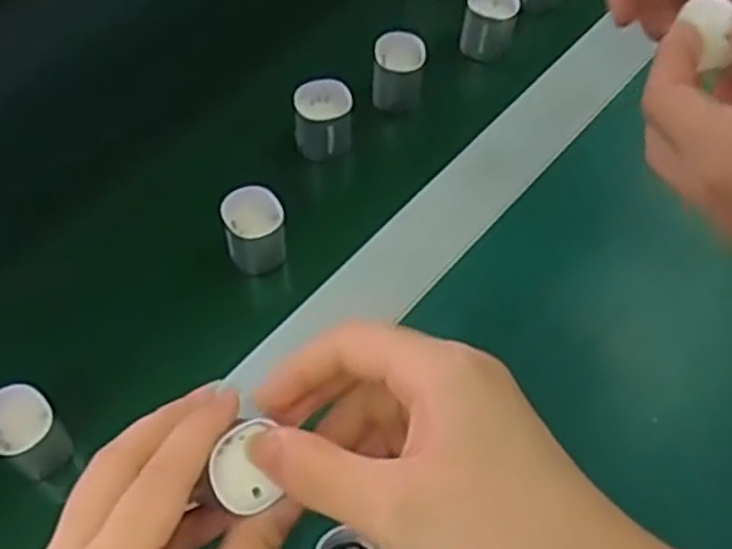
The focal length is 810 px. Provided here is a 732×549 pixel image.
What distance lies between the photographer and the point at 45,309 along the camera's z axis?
0.465 metres

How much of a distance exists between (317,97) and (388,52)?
0.051m

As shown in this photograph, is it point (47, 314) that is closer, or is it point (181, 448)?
point (181, 448)

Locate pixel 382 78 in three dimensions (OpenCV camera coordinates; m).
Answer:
(0.010, -0.112, 0.468)

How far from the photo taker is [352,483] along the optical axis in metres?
0.231

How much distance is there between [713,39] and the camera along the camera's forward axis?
303mm

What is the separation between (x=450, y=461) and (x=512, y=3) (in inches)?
13.61

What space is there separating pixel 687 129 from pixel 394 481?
0.485 feet

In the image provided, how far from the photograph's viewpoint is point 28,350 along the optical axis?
0.445 m

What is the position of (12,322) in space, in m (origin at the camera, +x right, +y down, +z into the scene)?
(-0.198, 0.027, 0.455)

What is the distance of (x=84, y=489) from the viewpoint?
0.793 ft

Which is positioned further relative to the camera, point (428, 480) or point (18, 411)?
point (18, 411)

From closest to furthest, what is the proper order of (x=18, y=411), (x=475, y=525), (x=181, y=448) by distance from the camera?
(x=475, y=525) < (x=181, y=448) < (x=18, y=411)

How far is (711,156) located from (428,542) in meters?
0.149

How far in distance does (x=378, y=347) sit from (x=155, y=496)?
0.078 metres

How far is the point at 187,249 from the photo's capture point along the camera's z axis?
1.598 ft

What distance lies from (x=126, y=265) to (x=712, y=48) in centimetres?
33.6

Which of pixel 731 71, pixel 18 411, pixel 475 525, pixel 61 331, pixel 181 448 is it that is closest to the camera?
pixel 475 525

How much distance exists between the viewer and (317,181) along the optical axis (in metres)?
0.496

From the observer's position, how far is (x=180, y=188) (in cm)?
50.7

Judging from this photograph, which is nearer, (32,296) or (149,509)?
(149,509)

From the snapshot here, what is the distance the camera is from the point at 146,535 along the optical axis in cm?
22.5

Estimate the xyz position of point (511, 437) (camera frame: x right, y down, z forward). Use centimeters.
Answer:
(4.2, 4.7, 23.5)
